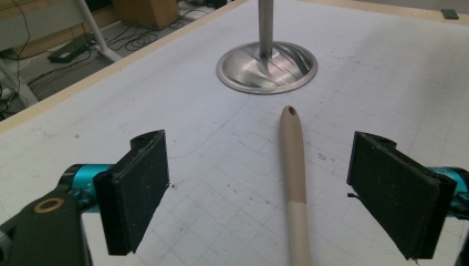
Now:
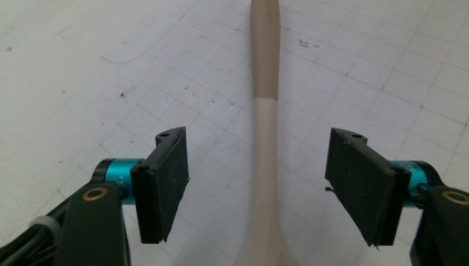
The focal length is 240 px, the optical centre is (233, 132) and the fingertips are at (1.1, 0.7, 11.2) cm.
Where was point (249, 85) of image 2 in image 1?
[281, 188]
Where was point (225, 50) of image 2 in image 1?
[259, 156]
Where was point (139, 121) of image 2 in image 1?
[188, 211]
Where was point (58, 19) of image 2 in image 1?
[120, 115]
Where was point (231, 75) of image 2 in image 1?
[266, 178]
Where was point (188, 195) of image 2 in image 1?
out of view
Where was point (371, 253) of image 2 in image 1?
out of view
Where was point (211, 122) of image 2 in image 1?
[251, 217]
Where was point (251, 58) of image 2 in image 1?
[281, 164]
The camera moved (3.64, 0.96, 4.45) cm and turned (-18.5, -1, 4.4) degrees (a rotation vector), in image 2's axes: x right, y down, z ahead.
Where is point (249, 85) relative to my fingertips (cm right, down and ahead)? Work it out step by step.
Match in image 1: (281, 188)
Lens distortion: small
With the camera's turn undone = (281, 188) rotated by (18.5, 1, -4.4) degrees = (286, 106)
Shift in x = 286 - 249 = 37 px
Pixels from centre = 286 - 233 = 53 px
Depth = (focal length * move right - pixels from centre * move ahead) / shift = (240 * 3.64 - 53 * 4.45) / 37 = (873.6 - 235.85) / 37 = 637.75 / 37 = 17.2 cm
Right of the camera = (x - centre x) * depth / focal length = (249 - 233) * 17.2 / 240 = 1.1 cm
Down from the camera = (y - centre y) * depth / focal length = (85 - 132) * 17.2 / 240 = -3.4 cm
Offset = (right, down, depth) - fingertips = (1.1, -3.4, 17.2) - (1.1, 0.7, 11.2) = (0.0, -4.1, 6.0) cm
Between the fingers? no
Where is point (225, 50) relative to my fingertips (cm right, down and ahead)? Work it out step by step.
Match in image 1: (259, 156)
Lens distortion: small
With the camera's turn undone = (259, 156) rotated by (18.5, 1, -4.4) degrees = (263, 75)
Shift in x = 263 - 225 = 38 px
Pixels from centre = 263 - 233 = 30 px
Depth = (focal length * move right - pixels from centre * move ahead) / shift = (240 * 3.64 - 30 * 4.45) / 38 = (873.6 - 133.5) / 38 = 740.1 / 38 = 19.5 cm
Right of the camera = (x - centre x) * depth / focal length = (225 - 233) * 19.5 / 240 = -0.7 cm
Down from the camera = (y - centre y) * depth / focal length = (50 - 132) * 19.5 / 240 = -6.7 cm
Offset = (right, down, depth) - fingertips = (-0.7, -6.7, 19.5) - (1.1, 0.7, 11.2) = (-1.8, -7.4, 8.3) cm
Between the fingers? no
